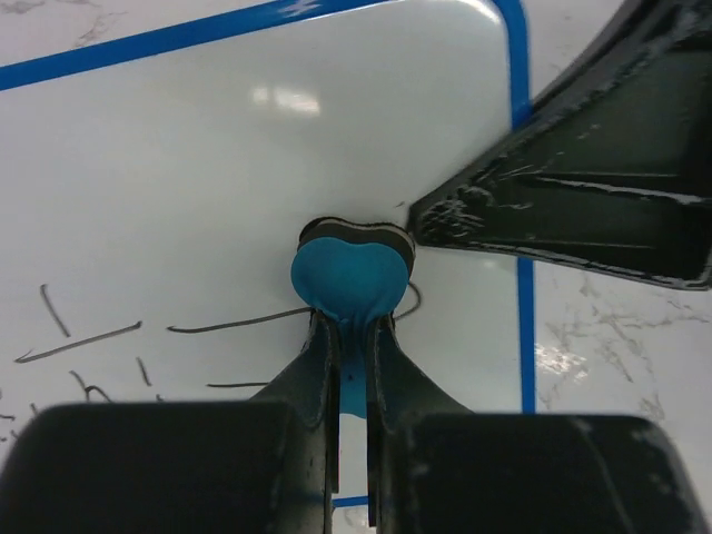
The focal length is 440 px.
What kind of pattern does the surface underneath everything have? White with grey marble-like veins
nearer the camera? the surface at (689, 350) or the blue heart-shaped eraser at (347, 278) the blue heart-shaped eraser at (347, 278)
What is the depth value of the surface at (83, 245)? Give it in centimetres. around 16.0 centimeters
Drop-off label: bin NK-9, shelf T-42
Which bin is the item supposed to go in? NK-9
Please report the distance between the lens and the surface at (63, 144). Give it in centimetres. around 14.3 centimeters
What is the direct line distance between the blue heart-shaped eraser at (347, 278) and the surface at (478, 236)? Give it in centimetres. around 4.5 centimeters
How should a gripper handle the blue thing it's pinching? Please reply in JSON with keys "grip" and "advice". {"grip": "gentle but firm", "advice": "Hold it by the narrow part and keep the dark pad flat against the board while wiping."}
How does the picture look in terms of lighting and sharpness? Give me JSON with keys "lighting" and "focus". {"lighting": "bright overhead light with glare reflecting off shiny surfaces", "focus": "somewhat soft and grainy"}
